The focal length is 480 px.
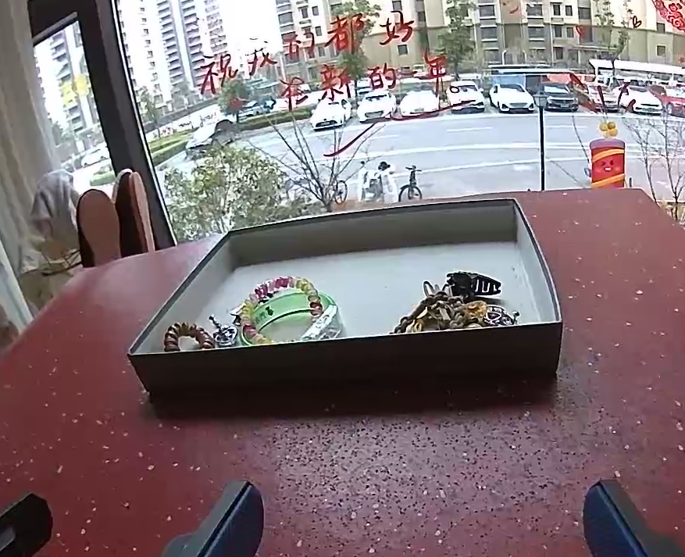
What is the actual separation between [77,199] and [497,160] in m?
1.072

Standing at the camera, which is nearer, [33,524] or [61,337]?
[33,524]

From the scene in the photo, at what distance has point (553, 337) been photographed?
25.3 cm

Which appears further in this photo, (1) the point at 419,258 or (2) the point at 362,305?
(1) the point at 419,258

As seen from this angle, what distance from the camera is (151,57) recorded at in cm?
118.6

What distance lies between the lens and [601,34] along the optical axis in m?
0.969

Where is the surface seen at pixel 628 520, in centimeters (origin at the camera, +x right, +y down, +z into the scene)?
(5.7, 4.8, 7.6)

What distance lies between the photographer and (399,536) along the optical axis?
19.4 cm

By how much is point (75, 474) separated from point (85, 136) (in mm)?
1306

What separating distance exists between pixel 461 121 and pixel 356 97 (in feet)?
0.884

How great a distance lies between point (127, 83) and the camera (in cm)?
121.8

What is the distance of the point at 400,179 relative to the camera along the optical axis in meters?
1.258

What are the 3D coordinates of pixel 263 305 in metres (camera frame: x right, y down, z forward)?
(-0.062, 0.020, 0.372)

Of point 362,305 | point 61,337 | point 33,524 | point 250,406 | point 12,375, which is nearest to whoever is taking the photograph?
point 33,524

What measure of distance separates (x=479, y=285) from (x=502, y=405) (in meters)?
0.111

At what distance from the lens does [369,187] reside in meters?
1.284

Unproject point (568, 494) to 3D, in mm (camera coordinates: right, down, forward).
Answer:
(105, 100, 191)

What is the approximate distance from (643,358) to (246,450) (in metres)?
0.253

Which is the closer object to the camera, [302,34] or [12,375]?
[12,375]

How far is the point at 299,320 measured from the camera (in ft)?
1.219

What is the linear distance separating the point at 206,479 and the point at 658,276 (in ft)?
1.220

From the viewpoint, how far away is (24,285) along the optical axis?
3.390ft

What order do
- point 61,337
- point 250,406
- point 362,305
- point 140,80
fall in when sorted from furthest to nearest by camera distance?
point 140,80, point 61,337, point 362,305, point 250,406
